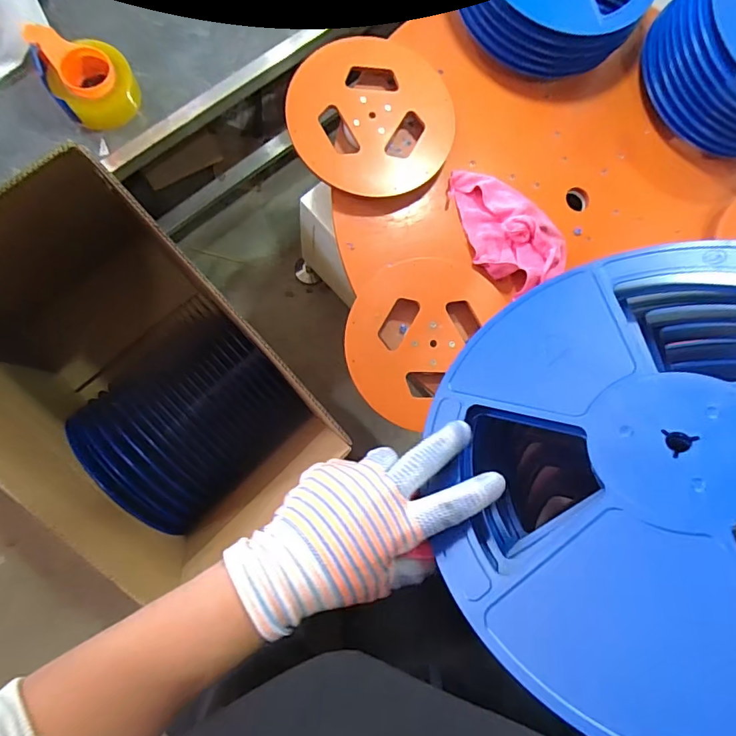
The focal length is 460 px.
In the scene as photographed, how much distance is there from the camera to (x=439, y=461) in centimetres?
31.7

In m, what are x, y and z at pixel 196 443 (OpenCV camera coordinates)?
(-0.325, 0.142, 0.879)

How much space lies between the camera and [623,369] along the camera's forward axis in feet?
1.050

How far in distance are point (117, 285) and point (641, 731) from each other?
3.679 feet

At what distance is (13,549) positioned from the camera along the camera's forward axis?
1.088 meters

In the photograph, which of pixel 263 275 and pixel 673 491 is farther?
pixel 263 275

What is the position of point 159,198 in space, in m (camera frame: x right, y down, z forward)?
(-0.487, -0.395, 1.082)

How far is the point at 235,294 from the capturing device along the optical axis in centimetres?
122.5

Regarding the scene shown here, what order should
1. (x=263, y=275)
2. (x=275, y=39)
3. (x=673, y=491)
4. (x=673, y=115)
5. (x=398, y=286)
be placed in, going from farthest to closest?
(x=263, y=275) → (x=275, y=39) → (x=673, y=115) → (x=398, y=286) → (x=673, y=491)

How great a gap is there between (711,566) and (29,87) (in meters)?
1.131

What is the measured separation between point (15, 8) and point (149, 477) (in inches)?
32.36

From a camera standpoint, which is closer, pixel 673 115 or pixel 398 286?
pixel 398 286

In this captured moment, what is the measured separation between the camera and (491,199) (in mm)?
796

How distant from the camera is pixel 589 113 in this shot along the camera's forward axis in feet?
2.758

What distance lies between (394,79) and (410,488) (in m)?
0.753

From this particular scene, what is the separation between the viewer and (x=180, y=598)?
0.926 feet

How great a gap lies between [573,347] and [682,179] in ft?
2.433

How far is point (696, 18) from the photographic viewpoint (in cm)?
74.1

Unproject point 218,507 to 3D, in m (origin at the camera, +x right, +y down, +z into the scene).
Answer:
(-0.306, 0.284, 0.950)

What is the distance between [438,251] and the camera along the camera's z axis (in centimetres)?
79.3

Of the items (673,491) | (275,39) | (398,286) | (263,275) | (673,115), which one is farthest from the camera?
(263,275)

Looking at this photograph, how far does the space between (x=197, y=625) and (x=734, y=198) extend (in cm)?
107.4
